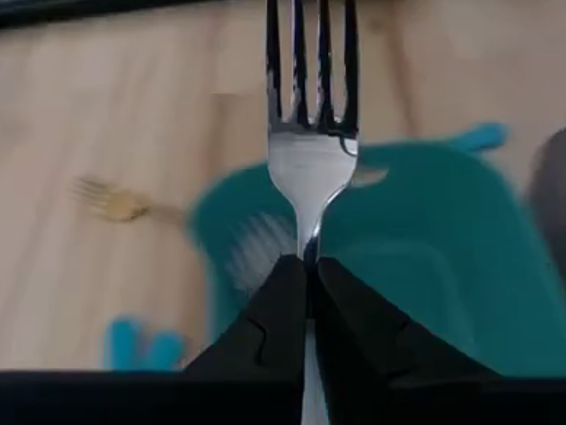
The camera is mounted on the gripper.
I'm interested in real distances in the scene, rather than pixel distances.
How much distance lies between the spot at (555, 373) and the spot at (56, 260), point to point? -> around 11.4 inches
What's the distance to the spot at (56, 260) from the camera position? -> around 12.4 inches
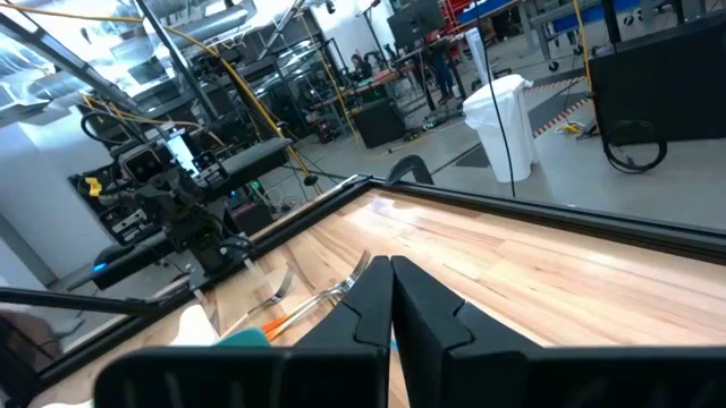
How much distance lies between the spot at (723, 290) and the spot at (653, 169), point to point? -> around 79.8 inches
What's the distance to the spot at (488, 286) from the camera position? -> around 14.6 inches
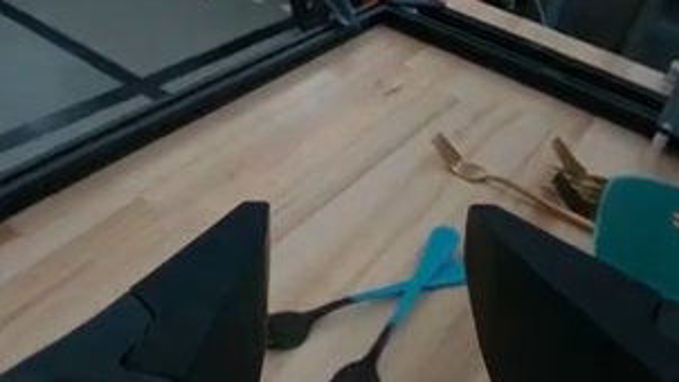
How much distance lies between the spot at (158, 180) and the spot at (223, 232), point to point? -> around 16.6 inches
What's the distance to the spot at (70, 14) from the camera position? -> around 98.4 inches
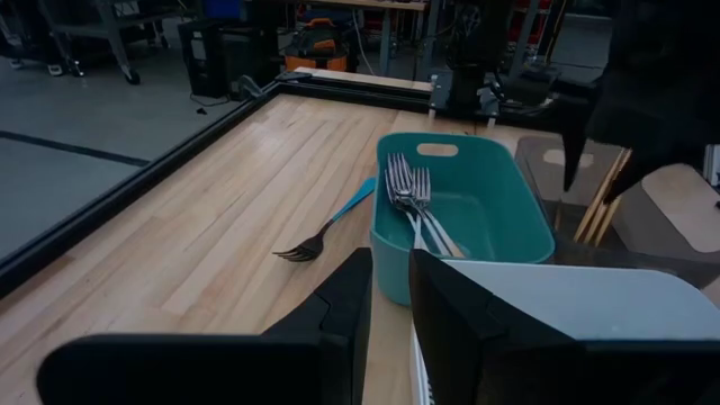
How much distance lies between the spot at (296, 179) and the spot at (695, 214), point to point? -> around 20.6 inches
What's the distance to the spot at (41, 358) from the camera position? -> around 10.7 inches
